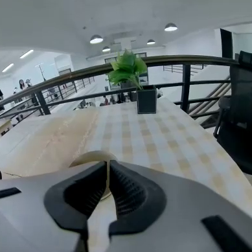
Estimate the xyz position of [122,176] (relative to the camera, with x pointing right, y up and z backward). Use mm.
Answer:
(-2, -48, -91)

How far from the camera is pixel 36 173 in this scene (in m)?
0.219

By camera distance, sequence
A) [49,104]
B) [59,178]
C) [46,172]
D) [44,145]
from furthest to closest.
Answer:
[49,104]
[44,145]
[46,172]
[59,178]

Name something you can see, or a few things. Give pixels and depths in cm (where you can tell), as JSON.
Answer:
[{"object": "railing", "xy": [59, 78], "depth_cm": 63.9}, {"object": "potted plant", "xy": [147, 101], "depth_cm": 43.2}, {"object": "office chair", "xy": [250, 117]}, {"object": "bowl", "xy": [83, 159]}]

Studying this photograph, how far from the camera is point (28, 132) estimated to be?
0.419 m

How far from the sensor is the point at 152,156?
276 mm

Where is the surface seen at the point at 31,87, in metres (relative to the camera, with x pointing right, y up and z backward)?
(-0.924, 0.355, -0.645)

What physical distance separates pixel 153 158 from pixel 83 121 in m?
0.377

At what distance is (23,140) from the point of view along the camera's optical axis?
0.359 meters

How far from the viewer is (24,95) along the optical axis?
2.223 ft

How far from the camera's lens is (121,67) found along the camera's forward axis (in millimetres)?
319

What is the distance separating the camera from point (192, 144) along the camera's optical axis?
0.950 feet

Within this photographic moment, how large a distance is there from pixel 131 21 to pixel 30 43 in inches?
163.30

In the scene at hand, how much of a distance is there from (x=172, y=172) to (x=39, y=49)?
3964mm

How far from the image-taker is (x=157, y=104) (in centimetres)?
54.6

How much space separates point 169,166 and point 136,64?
33.5 centimetres

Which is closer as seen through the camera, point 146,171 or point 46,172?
point 146,171

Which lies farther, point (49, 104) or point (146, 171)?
point (49, 104)
